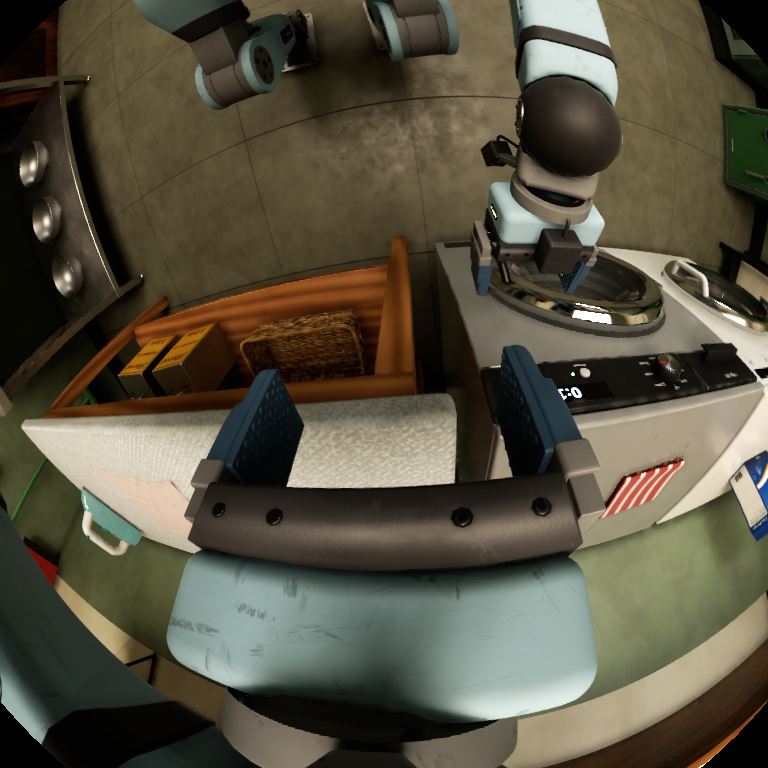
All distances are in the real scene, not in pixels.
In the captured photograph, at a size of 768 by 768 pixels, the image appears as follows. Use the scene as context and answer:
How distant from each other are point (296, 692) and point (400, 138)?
1078 millimetres

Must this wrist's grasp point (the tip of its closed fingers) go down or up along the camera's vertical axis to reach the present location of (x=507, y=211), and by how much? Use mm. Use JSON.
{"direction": "up", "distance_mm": 133}

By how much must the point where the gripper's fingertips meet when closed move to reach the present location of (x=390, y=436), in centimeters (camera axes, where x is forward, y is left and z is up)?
(13.4, -0.3, -4.4)

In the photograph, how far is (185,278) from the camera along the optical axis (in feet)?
3.458

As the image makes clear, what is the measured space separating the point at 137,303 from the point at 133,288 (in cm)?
8.6

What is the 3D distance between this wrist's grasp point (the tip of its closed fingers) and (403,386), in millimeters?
217

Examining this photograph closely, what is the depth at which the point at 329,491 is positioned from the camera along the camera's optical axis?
0.222 ft

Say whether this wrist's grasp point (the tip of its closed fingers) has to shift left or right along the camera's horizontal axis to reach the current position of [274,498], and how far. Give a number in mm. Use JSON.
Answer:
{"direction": "left", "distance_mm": 30}

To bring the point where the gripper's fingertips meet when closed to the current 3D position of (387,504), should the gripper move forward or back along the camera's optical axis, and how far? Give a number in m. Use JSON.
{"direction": "back", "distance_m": 0.068}

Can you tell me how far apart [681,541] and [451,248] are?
1.225 metres

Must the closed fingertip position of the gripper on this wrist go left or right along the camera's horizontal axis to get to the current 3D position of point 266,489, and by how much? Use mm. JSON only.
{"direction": "left", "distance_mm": 33}

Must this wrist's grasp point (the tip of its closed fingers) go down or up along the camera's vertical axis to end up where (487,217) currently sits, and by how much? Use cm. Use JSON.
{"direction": "up", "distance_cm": 15.6}

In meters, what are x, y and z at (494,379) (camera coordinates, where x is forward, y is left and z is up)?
(0.374, -0.144, 0.006)

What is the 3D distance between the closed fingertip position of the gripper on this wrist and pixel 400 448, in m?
0.157

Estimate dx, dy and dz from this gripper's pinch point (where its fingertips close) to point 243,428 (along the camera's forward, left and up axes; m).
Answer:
(-0.032, 0.054, -0.013)

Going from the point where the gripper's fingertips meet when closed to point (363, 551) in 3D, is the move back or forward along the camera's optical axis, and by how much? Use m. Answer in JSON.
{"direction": "back", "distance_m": 0.076}

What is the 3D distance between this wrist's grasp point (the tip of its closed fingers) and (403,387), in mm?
216

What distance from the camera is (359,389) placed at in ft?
1.169

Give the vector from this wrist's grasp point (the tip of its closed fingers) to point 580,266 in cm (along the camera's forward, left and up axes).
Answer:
(10.6, -19.1, 11.9)

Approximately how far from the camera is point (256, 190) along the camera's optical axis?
83.5 centimetres
